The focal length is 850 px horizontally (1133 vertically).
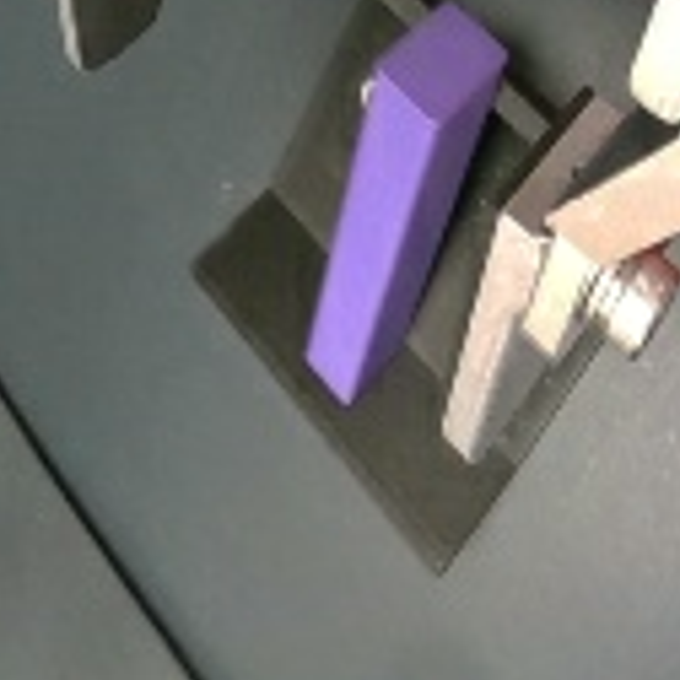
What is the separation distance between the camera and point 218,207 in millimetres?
340

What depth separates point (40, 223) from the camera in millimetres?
380

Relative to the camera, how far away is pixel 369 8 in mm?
299

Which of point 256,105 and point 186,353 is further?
point 186,353

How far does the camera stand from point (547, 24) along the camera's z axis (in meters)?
0.283

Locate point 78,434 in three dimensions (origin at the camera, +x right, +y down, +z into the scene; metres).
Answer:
(-0.122, 0.033, 0.382)

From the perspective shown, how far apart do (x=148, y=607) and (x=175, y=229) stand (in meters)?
0.130

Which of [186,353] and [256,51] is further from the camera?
[186,353]

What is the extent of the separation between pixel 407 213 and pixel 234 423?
0.466 ft

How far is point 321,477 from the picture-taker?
332mm

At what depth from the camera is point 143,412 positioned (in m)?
0.365

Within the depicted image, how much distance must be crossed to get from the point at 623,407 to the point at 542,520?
4.0cm

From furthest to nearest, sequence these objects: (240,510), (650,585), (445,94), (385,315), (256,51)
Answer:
(240,510) > (256,51) > (650,585) > (385,315) > (445,94)

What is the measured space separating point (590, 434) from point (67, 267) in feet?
0.754

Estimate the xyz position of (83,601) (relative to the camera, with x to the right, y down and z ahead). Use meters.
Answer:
(-0.114, 0.087, 0.362)

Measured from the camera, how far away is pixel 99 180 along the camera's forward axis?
0.363m

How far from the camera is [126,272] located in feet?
1.186

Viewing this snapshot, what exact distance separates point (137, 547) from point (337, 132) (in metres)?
0.169

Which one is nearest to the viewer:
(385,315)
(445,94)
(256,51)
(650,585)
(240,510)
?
(445,94)

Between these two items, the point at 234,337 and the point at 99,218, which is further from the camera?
the point at 99,218

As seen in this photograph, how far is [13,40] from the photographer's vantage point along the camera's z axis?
0.376 meters

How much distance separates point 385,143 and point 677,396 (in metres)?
0.121

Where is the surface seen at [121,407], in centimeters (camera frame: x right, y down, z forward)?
(-9.8, 2.3, 36.9)
